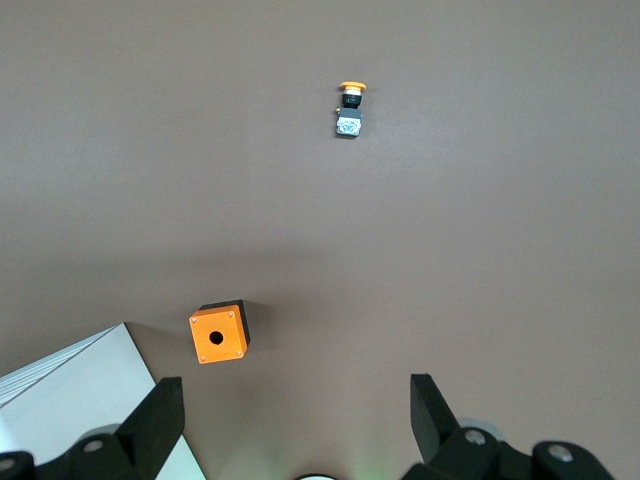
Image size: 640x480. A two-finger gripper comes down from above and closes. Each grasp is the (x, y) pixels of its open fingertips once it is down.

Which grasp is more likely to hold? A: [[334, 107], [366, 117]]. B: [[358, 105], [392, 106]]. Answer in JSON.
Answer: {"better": "A", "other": "finger_hits_object"}

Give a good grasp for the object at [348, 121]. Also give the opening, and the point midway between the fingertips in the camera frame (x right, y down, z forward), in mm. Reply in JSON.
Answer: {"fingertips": [[333, 109], [366, 112]], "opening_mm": 52, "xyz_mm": [42, -202, 598]}

